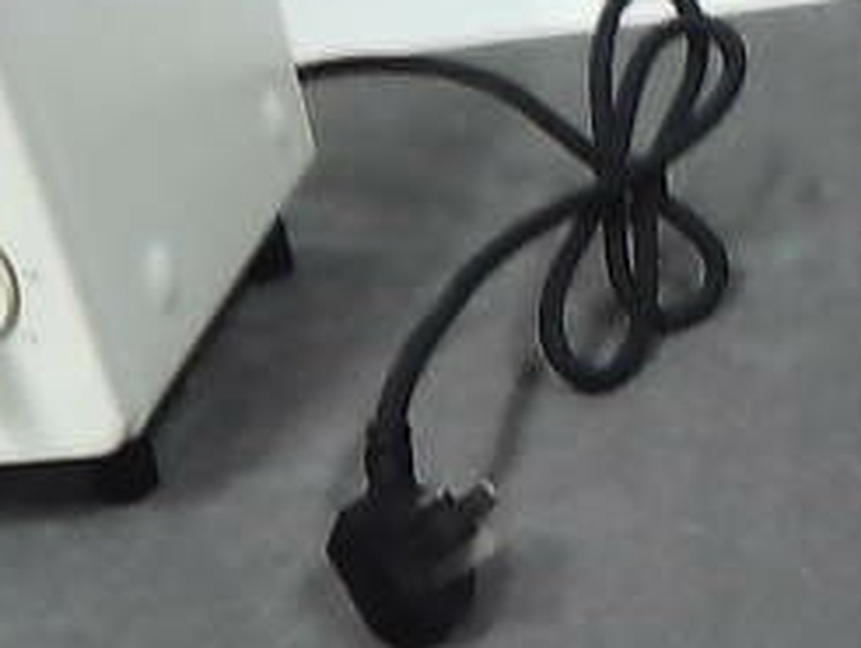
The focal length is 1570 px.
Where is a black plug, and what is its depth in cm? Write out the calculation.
Position in the image: (407, 548)
Edge pixels: (326, 553), (475, 573)
Apparent size = √((475 - 326)² + (573 - 553)²) = 150 px
Real size ≈ 3.4 cm
Depth = focal length × real size / apparent size = 1570 × 3.4 / 150 = 35.6 cm
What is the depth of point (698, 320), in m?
0.474
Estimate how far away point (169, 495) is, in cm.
43.3
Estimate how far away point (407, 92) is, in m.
0.705
